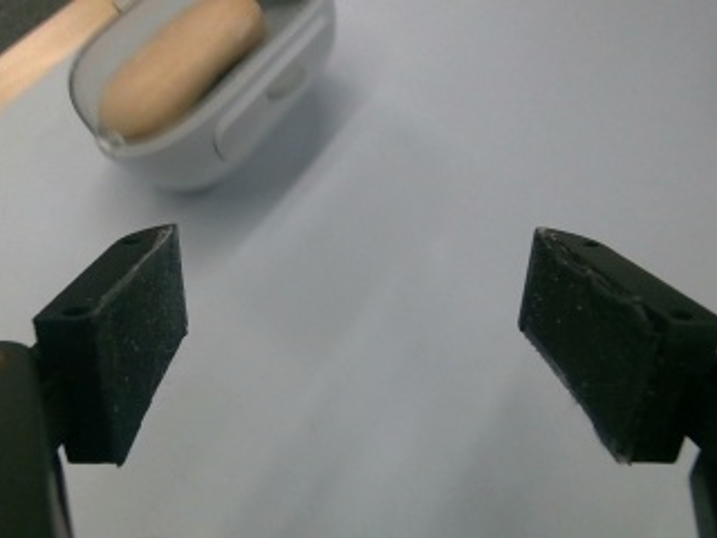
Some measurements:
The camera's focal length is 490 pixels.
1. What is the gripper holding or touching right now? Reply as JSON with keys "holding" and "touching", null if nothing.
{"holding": null, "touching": null}
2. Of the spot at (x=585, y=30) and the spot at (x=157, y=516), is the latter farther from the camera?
no
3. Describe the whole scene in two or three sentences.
Two dark gripper jaws with scuffed inner faces come in from the left and right over a mostly bare, pale grey-blue surface. At the upper left is a light grey container with rounded ends and a smooth tan object inside. A strip of light wood-coloured edging and a dark area show in the top-left corner, and the image is a bit blurry.
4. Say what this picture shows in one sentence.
A wrist-camera view of two open black gripper jaws over a pale surface, with a grey rounded container holding a tan elongated object at the upper left.
